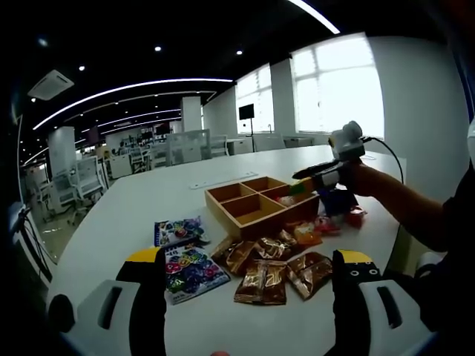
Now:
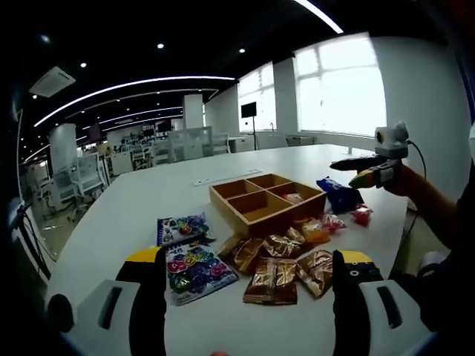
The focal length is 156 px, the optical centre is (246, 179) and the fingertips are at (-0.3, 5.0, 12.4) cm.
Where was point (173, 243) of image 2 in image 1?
[169, 245]
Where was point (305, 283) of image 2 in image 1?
[294, 285]
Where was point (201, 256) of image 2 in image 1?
[195, 257]
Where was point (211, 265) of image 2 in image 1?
[205, 266]
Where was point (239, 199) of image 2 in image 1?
[233, 203]
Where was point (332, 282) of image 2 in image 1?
[324, 283]
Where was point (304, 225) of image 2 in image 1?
[296, 227]
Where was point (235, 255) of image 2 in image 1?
[227, 257]
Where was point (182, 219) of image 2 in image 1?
[179, 222]
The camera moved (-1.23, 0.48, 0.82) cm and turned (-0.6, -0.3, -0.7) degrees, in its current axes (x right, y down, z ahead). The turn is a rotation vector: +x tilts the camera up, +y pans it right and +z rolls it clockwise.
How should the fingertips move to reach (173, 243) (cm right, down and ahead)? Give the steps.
Same point in image 1: (169, 245)
Lens distortion: too large to triangulate
Depth: about 22.0 cm
Right of the camera: about -12.1 cm
Down from the camera: about 10.5 cm
Offset = (right, down, depth) - fingertips = (-12.1, 10.5, 22.0) - (-0.3, 5.0, 12.4) = (-11.8, 5.5, 9.6) cm
Between the fingers? no
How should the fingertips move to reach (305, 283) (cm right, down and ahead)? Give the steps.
Same point in image 1: (294, 285)
Lens distortion: too large to triangulate
Depth: about 15.0 cm
Right of the camera: about 7.2 cm
Down from the camera: about 12.8 cm
Offset = (right, down, depth) - fingertips = (7.2, 12.8, 15.0) - (-0.3, 5.0, 12.4) = (7.5, 7.8, 2.6) cm
Between the fingers? no
